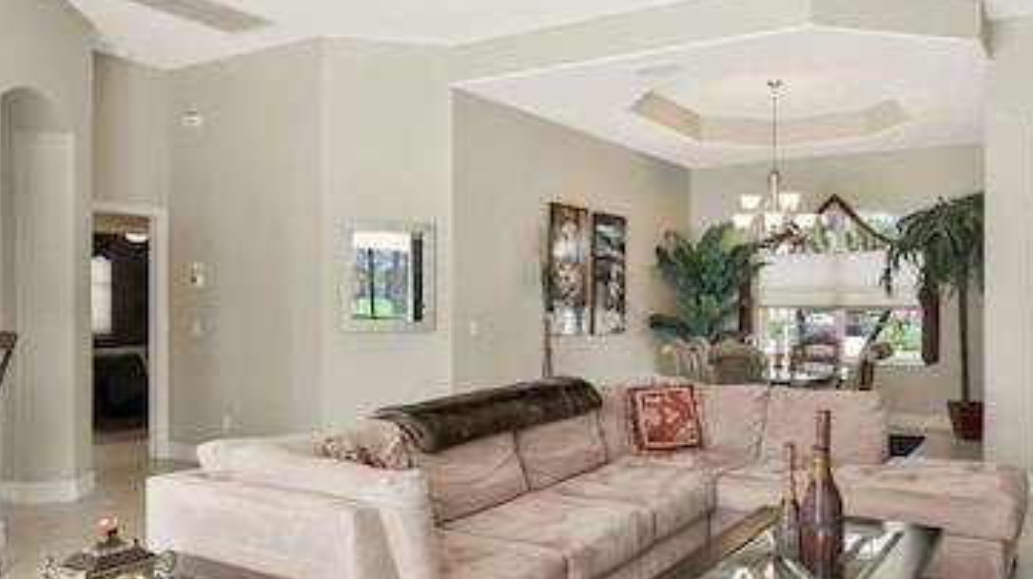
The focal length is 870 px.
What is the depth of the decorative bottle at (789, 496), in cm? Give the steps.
Opposite edges: (787, 443), (787, 562)
Real size ≈ 36.7 cm
Apparent size = 562 − 443 = 119 px
Depth = focal length × real size ÷ apparent size = 870 × 36.7 ÷ 119 = 268.3 cm
